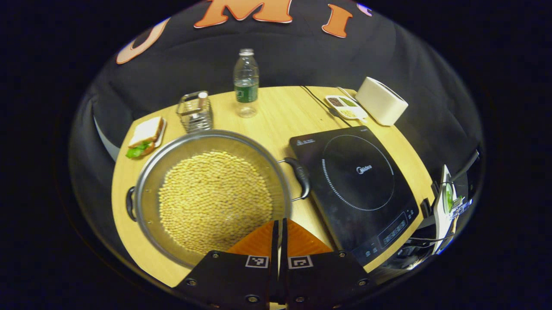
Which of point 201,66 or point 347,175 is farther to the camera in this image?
point 201,66

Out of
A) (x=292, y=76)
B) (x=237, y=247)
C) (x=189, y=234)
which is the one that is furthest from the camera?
(x=292, y=76)

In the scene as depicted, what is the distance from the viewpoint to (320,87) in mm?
559

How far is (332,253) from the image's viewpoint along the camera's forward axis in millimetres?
62

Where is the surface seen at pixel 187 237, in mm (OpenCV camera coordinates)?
(-153, 156, 164)

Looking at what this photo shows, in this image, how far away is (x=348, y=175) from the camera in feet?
0.73

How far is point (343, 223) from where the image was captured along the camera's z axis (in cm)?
17.4

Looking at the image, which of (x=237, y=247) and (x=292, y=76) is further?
(x=292, y=76)

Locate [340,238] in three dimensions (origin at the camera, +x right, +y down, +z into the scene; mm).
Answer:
(98, 139, 159)

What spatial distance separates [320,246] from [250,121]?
0.35 m

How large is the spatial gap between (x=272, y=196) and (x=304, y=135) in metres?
0.15

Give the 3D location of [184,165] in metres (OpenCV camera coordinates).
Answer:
(-0.188, 0.019, 0.240)

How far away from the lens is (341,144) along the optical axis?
0.26 metres

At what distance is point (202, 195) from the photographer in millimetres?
224

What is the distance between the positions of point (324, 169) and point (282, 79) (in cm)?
49.8

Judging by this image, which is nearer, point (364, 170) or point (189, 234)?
point (189, 234)

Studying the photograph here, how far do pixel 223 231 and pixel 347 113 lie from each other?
49.4 cm

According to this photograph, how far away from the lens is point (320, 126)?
1.211ft

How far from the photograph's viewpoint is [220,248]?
163mm

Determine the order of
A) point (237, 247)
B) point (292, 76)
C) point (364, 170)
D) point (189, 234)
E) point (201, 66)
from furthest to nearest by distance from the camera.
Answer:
point (292, 76)
point (201, 66)
point (364, 170)
point (189, 234)
point (237, 247)

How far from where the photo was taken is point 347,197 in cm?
19.9

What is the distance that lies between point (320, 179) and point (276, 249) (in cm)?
16.0

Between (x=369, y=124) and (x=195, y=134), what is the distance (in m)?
0.52
